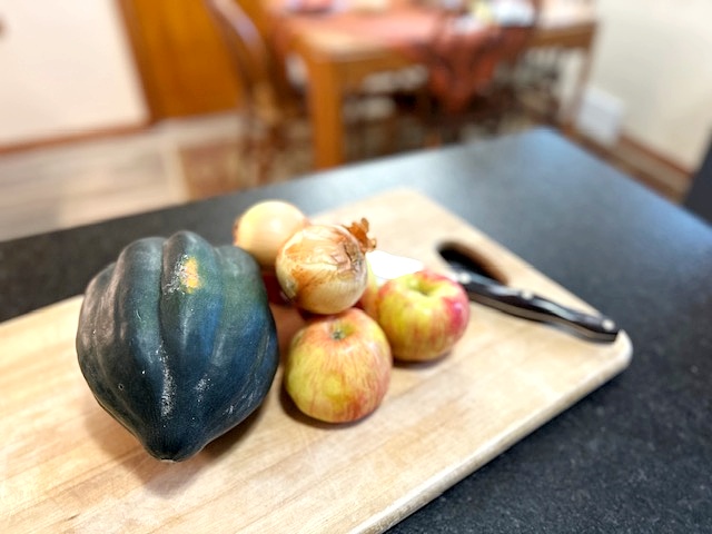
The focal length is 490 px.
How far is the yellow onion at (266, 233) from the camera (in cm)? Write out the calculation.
Edge pixels: (288, 202), (247, 252)
Actual span parallel to the image plane ≈ 7.0 cm
Span in the image = √((288 − 247)² + (252 − 202)²) = 65 px
Distance from the camera = focal length × actual span / span in the image = 490 × 7.0 / 65 = 52.8 cm
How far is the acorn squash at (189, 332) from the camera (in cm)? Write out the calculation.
Edge pixels: (180, 231), (179, 461)
Actual span parallel to the image plane ≈ 19.4 cm
Span in the image = √((180 − 179)² + (461 − 231)²) = 230 px
Distance from the camera = focal length × actual span / span in the image = 490 × 19.4 / 230 = 41.3 cm
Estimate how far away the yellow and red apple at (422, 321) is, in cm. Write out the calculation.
Edge pixels: (375, 316), (469, 316)
Actual span parallel to the image plane ≈ 10.0 cm
Span in the image = 469 − 375 = 94 px
Distance from the camera = focal length × actual span / span in the image = 490 × 10.0 / 94 = 52.1 cm
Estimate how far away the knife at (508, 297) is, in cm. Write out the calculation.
Edge pixels: (368, 260), (619, 328)
Actual span parallel to the image plane ≈ 32.1 cm
Span in the image = √((619 − 368)² + (328 − 260)²) = 260 px
Distance from the camera = focal length × actual span / span in the image = 490 × 32.1 / 260 = 60.5 cm
